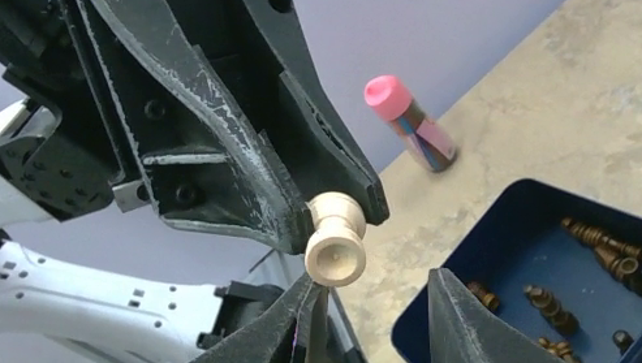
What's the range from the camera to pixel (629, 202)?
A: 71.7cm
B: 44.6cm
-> B: 44.6cm
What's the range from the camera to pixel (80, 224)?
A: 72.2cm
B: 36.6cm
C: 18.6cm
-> A: 72.2cm
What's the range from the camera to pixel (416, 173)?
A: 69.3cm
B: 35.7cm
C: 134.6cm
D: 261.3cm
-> A: 69.3cm
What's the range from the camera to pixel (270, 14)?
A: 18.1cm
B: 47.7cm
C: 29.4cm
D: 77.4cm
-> A: 18.1cm
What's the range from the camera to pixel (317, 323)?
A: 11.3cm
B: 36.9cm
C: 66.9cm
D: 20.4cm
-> A: 11.3cm
